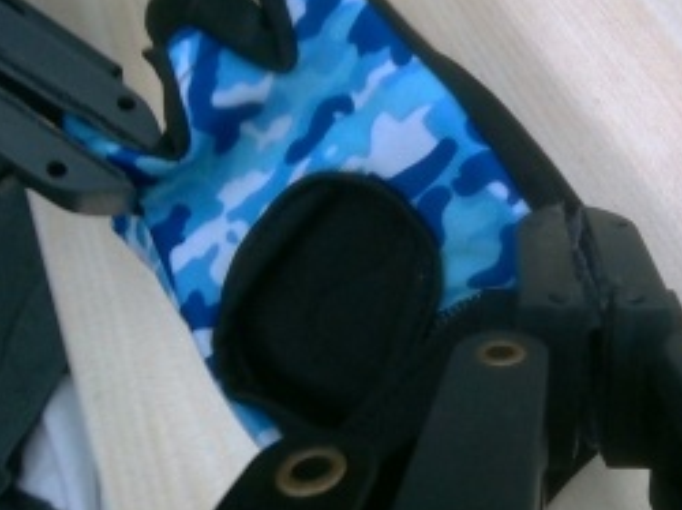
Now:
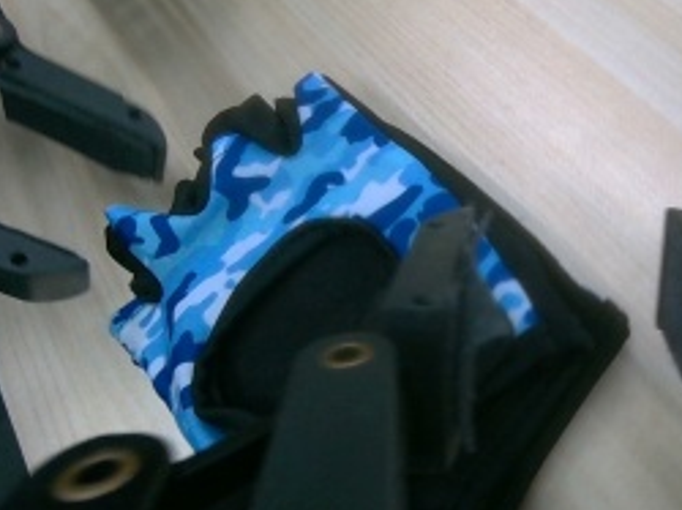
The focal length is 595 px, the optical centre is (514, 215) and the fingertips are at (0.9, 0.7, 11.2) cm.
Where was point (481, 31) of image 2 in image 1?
[584, 10]
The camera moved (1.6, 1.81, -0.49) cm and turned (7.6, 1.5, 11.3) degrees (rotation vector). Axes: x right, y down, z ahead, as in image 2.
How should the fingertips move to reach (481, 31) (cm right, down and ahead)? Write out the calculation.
Same point in image 1: (584, 10)
Lens distortion: small
With the camera's turn undone = (584, 10) rotated by (-7.6, -1.5, -11.3) degrees = (534, 87)
Shift in y = 87 − 31 = 56 px
Pixels from centre = 87 − 215 = -128 px
Depth = (focal length × move down − pixels from centre × move ahead) ÷ shift = (595 × 1.81 − (-128) × (-0.49)) ÷ 56 = (1076.95 − 62.72) ÷ 56 = 1014.23 ÷ 56 = 18.1 cm
Right of the camera = (x − centre x) × depth ÷ focal length = (481 − 514) × 18.1 ÷ 595 = -1.0 cm
Down from the camera = (y − centre y) × depth ÷ focal length = (31 − 215) × 18.1 ÷ 595 = -5.6 cm
From the fingertips = (right, down, depth) − fingertips = (-1.0, -5.6, 18.1) − (0.9, 0.7, 11.2) = (-1.9, -6.3, 6.9) cm
Would the fingertips close on that exact spot? no
